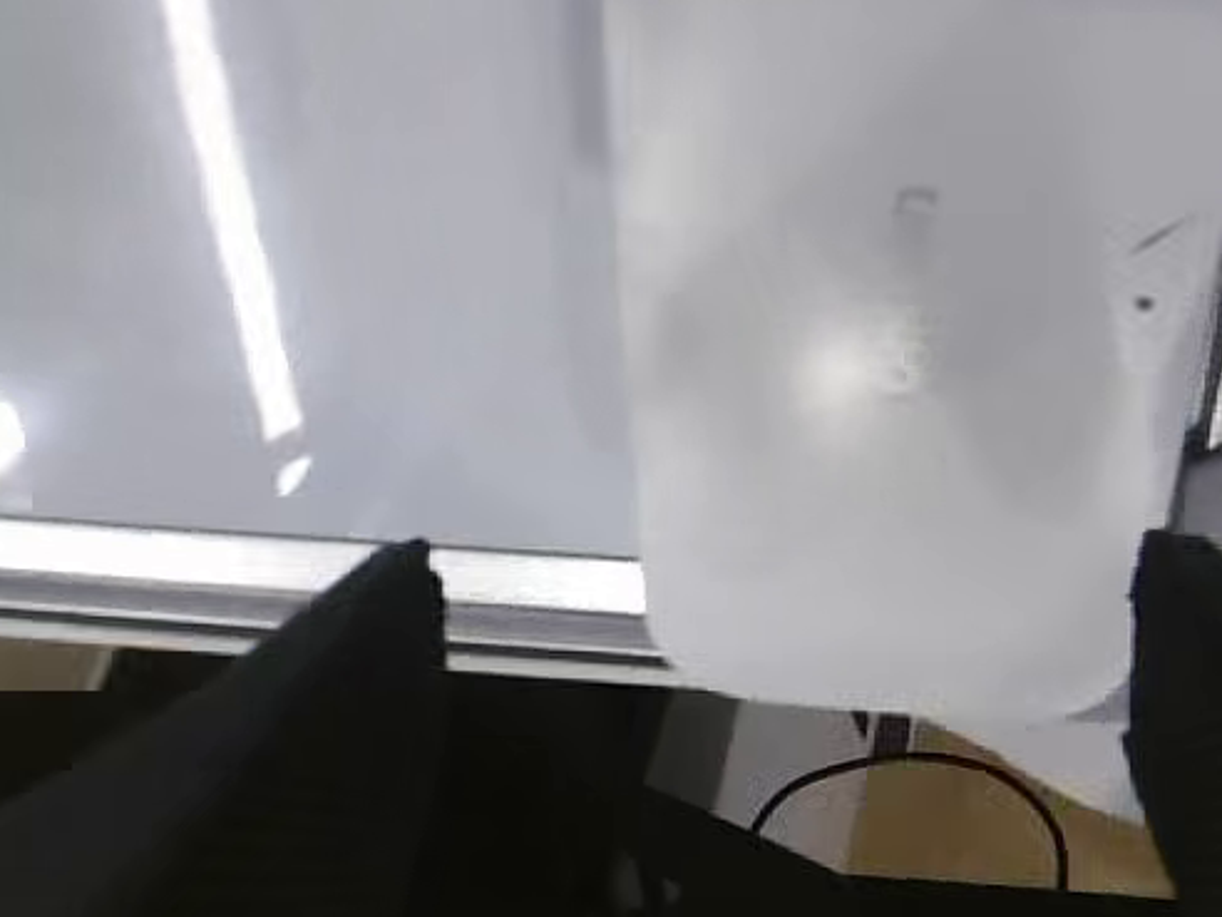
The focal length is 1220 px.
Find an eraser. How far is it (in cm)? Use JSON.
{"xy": [887, 314], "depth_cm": 12.5}
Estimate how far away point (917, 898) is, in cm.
26.3
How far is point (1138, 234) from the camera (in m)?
0.118
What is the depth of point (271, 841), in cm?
7.7
